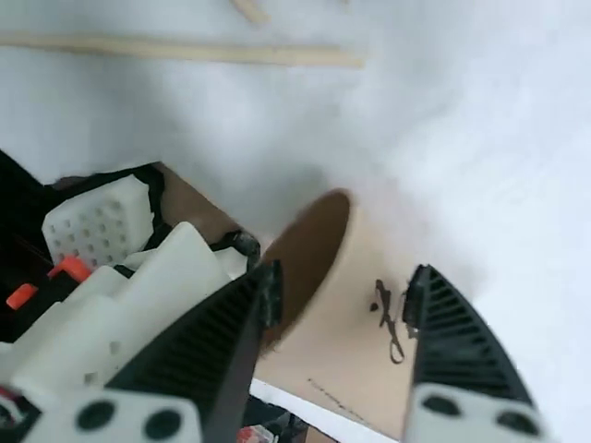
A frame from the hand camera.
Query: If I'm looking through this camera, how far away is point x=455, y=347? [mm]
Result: 94 mm.
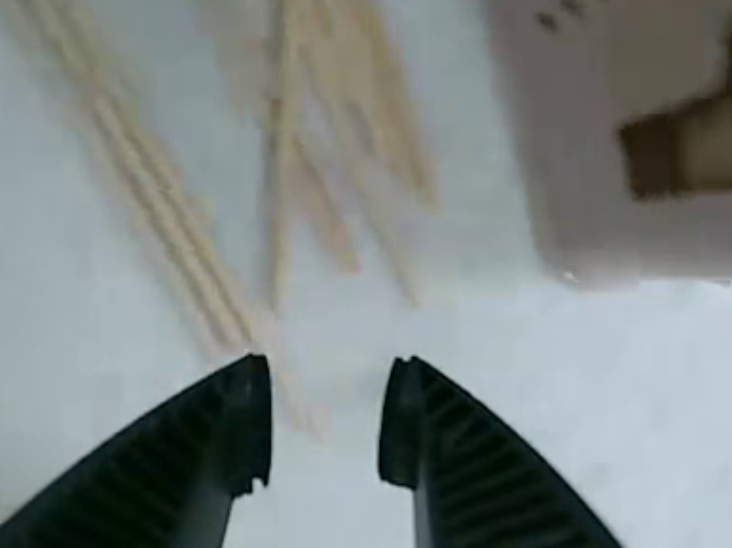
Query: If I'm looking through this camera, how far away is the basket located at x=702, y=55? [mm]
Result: 191 mm.
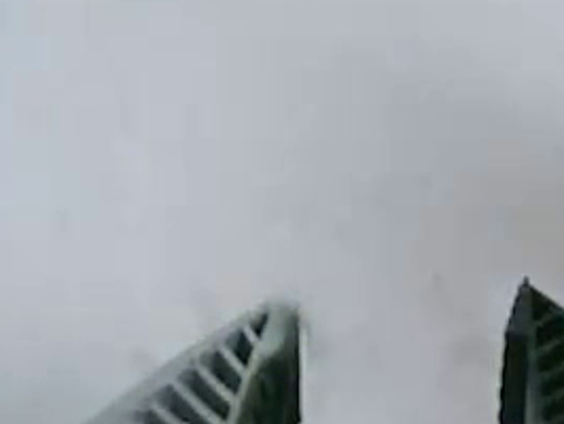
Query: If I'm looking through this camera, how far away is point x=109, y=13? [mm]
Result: 338 mm.
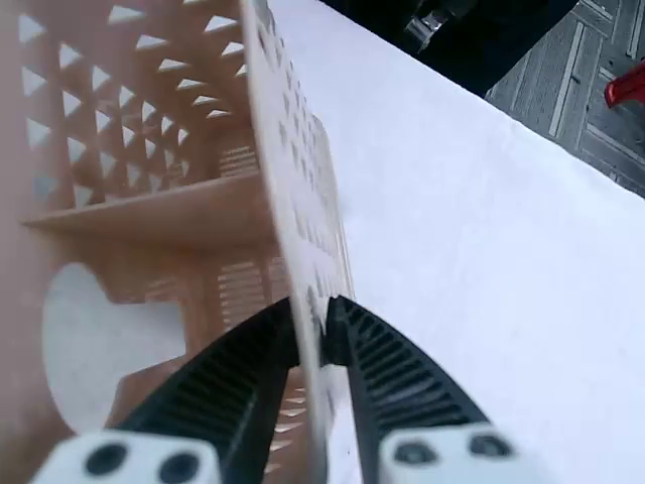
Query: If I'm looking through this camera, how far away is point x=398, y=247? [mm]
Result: 274 mm.
